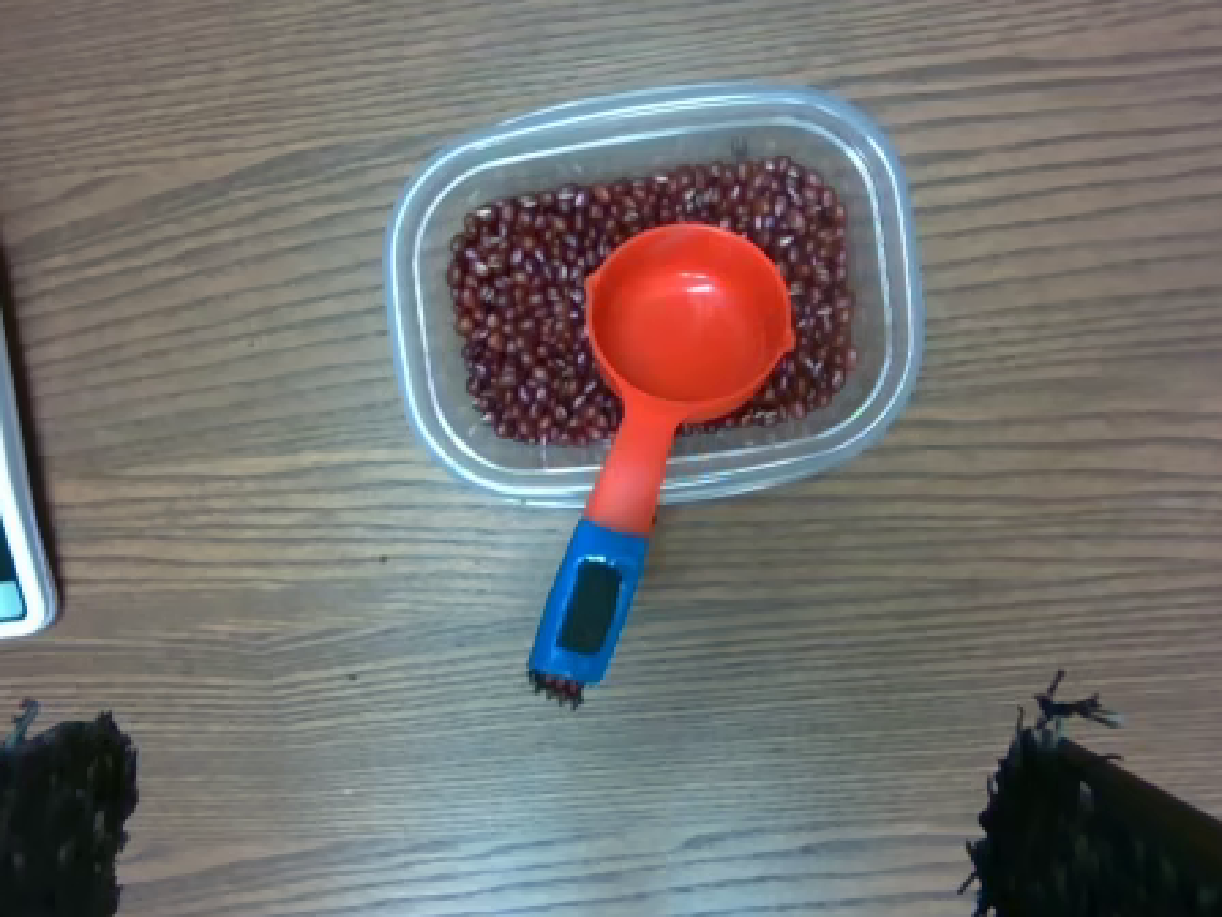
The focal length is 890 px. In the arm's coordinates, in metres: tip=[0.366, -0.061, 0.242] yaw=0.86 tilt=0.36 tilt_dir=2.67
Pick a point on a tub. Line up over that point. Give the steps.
Tub: pixel (421, 315)
Going straight down, the gripper lands at: (625, 520)
Gap right in the image ≈ -0.064 m
Gap up in the image ≈ 0.061 m
Image right, in the arm's axes = (cos(yaw), sin(yaw)) = (cos(0.86), sin(0.86)) = (0.652, 0.758)
Image up, in the arm's axes = (-sin(yaw), cos(yaw)) = (-0.758, 0.652)
Move = gap right * image right + gap up * image up = -0.064 * (0.652, 0.758) + 0.061 * (-0.758, 0.652) = (-0.088, -0.009) m
Target = tip + move = (0.366, -0.061) + (-0.088, -0.009) = (0.278, -0.070) m
Length of the move = sqrt((-0.088)^2 + (-0.009)^2) = 0.088 m
Lined up already (within 0.02 m)? 0.088 >= 0.02, so no
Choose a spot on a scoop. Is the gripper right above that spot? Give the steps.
Scoop: pixel (677, 342)
Going straight down, the gripper lands at: (625, 520)
Gap right in the image ≈ 0.015 m
Gap up in the image ≈ 0.053 m
Image right, in the arm's axes = (cos(yaw), sin(yaw)) = (cos(0.86), sin(0.86)) = (0.652, 0.758)
Image up, in the arm's axes = (-sin(yaw), cos(yaw)) = (-0.758, 0.652)
Move = gap right * image right + gap up * image up = 0.015 * (0.652, 0.758) + 0.053 * (-0.758, 0.652) = (-0.030, 0.046) m
Target = tip + move = (0.366, -0.061) + (-0.030, 0.046) = (0.336, -0.015) m
Length of the move = sqrt((-0.030)^2 + 0.046^2) = 0.055 m
Lined up (within 0.02 m)? 0.055 >= 0.02, so no
